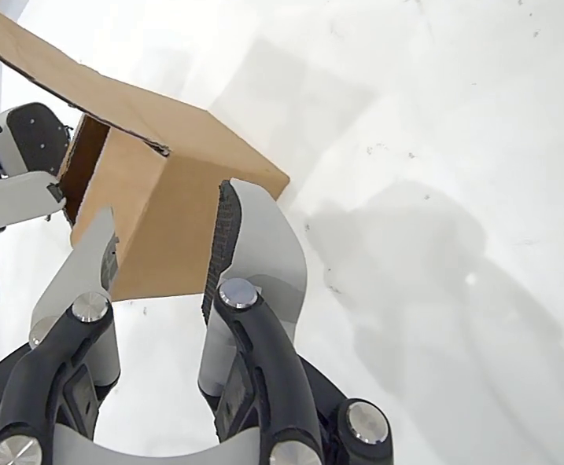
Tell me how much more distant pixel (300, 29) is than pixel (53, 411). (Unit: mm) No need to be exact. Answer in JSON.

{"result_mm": 131}

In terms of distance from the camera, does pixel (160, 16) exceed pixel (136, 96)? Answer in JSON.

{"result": true}

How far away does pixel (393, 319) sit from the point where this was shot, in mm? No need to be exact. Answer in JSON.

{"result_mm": 165}

